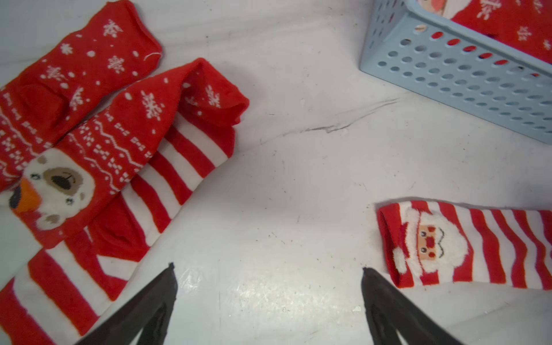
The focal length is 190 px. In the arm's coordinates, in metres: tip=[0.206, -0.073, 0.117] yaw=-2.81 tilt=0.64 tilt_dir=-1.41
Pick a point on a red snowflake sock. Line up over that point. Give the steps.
Red snowflake sock: pixel (72, 180)
Spot straight below the gripper: (259, 241)
Gap right in the picture ~ -0.172 m
Gap up in the picture ~ 0.054 m
Picture right, in the arm's axes = (cos(yaw), sin(yaw)) = (cos(-2.81), sin(-2.81)) = (-0.946, -0.326)
Picture up, in the arm's axes = (-sin(yaw), cos(yaw)) = (0.326, -0.946)
Move = gap right * picture right + gap up * picture up = -0.172 * (-0.946, -0.326) + 0.054 * (0.326, -0.946) = (0.180, 0.005) m
New position = tip + move = (0.206, -0.073) + (0.180, 0.005) = (0.386, -0.068) m
Distance to move = sqrt(0.180**2 + 0.005**2) = 0.180 m
Lined up to begin with (within 0.02 m)? 0.180 >= 0.02, so no
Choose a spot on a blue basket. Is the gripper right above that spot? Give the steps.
Blue basket: pixel (422, 52)
Spot straight below the gripper: (259, 241)
Gap right in the picture ~ 0.141 m
Gap up in the picture ~ 0.160 m
Picture right, in the arm's axes = (cos(yaw), sin(yaw)) = (cos(-2.81), sin(-2.81)) = (-0.946, -0.326)
Picture up, in the arm's axes = (-sin(yaw), cos(yaw)) = (0.326, -0.946)
Move = gap right * picture right + gap up * picture up = 0.141 * (-0.946, -0.326) + 0.160 * (0.326, -0.946) = (-0.081, -0.197) m
New position = tip + move = (0.206, -0.073) + (-0.081, -0.197) = (0.125, -0.270) m
Distance to move = sqrt((-0.081)**2 + (-0.197)**2) = 0.213 m
Lined up (within 0.02 m)? 0.213 >= 0.02, so no
